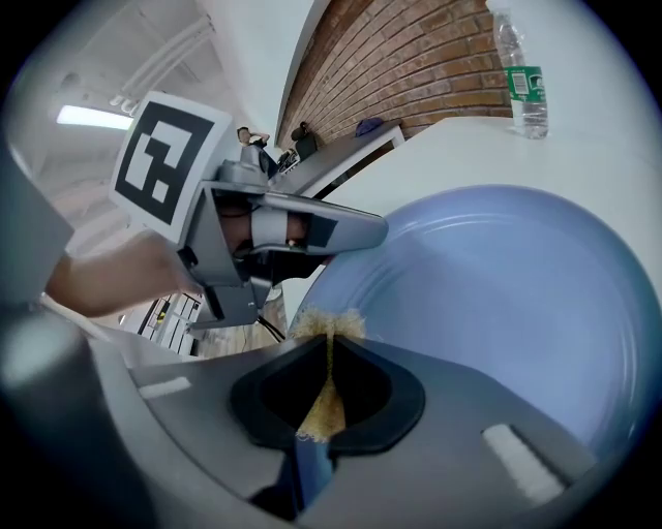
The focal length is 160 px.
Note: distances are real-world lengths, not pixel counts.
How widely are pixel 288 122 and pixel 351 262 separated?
2669mm

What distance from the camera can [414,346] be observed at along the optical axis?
114 millimetres

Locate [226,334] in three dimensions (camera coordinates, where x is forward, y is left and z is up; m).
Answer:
(1.803, 1.462, -1.064)

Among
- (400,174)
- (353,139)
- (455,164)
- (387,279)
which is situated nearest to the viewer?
(387,279)

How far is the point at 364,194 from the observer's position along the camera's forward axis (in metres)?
0.257

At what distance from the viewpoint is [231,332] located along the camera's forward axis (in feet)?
5.756

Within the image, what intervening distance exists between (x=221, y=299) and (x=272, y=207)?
7.9 centimetres

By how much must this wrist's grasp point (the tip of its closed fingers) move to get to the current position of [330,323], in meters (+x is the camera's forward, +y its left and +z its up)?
(0.014, -0.006, 0.000)

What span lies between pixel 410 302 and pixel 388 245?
55mm

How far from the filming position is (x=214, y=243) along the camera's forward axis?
6.3 centimetres

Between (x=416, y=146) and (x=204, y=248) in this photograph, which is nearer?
(x=204, y=248)

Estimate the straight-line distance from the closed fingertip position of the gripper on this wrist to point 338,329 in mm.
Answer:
18

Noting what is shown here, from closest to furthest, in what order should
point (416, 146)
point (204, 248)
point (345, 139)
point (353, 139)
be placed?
1. point (204, 248)
2. point (416, 146)
3. point (353, 139)
4. point (345, 139)

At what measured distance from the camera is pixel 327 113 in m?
1.036

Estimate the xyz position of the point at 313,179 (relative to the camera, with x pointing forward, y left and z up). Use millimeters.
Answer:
(635, 77, 340)

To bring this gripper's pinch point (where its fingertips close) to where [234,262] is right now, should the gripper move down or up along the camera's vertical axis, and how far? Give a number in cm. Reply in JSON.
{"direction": "up", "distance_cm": 5.0}

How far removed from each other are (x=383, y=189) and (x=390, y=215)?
132 mm

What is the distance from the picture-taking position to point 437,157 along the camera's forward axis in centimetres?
21.0

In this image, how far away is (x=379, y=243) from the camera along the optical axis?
131 mm

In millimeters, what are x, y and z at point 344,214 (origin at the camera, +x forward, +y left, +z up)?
(98, -9, 28)

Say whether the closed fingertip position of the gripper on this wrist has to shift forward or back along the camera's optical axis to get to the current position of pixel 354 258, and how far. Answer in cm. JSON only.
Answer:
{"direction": "forward", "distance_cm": 3.1}

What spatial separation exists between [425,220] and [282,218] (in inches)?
4.57

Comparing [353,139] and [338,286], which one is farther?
[353,139]

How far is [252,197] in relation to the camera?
0.239 feet

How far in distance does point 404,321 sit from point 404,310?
0.033 ft

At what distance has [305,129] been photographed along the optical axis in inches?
60.69

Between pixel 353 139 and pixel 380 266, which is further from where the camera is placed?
pixel 353 139
